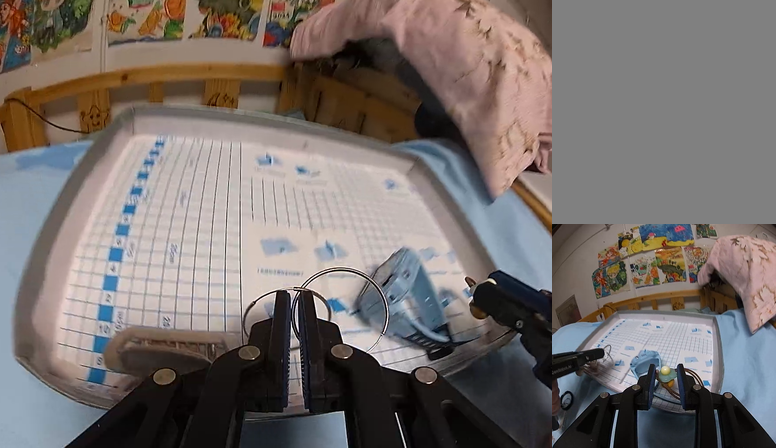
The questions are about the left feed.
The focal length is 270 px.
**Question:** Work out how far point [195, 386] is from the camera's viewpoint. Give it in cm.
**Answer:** ~7.1 cm

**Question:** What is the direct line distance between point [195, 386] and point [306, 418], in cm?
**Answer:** ~8.7 cm

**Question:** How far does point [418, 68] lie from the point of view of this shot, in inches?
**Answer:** ~14.4 in

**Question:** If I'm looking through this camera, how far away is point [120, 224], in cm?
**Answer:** ~17.0 cm

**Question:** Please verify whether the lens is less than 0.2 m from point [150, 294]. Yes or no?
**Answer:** Yes

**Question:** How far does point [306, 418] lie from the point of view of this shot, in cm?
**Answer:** ~12.1 cm

